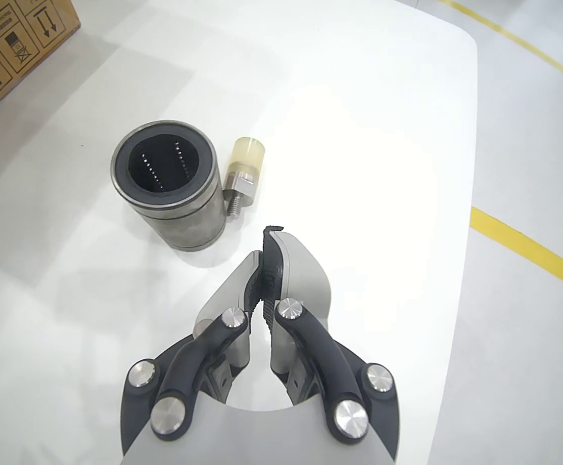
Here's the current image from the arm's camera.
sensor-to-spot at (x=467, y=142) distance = 247 millimeters
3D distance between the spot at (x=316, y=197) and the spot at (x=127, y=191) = 137 millimeters
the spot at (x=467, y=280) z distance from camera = 945 millimeters
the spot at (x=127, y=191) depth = 108 millimeters
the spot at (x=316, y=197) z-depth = 202 millimeters
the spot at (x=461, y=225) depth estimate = 215 millimeters
